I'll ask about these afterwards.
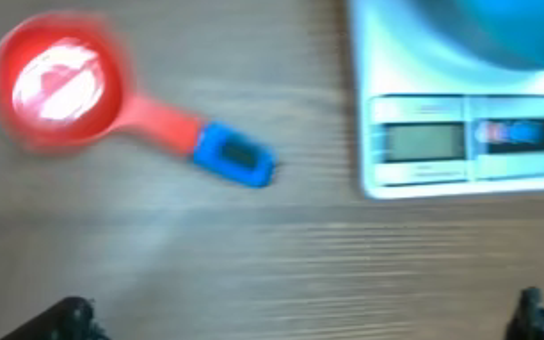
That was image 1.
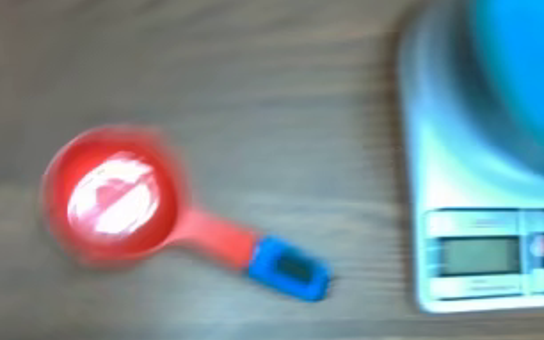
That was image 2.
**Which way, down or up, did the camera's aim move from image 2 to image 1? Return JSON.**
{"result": "down"}

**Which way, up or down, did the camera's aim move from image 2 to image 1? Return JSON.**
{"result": "down"}

